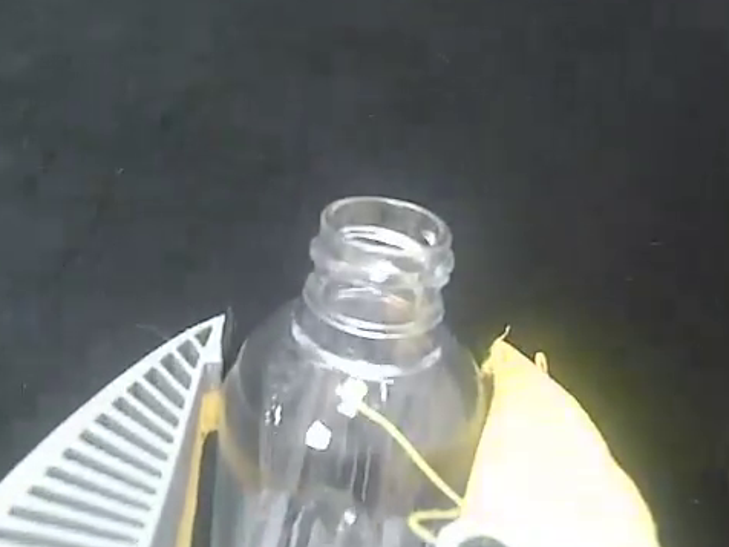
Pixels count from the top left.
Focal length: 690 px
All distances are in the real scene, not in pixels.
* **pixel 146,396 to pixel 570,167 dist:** 0.146 metres.
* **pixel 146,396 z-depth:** 0.107 metres.
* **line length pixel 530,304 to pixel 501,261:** 0.015 metres.
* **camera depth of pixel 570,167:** 0.207 metres.
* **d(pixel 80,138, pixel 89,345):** 0.061 metres.
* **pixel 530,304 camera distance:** 0.207 metres.
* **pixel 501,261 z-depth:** 0.206 metres.
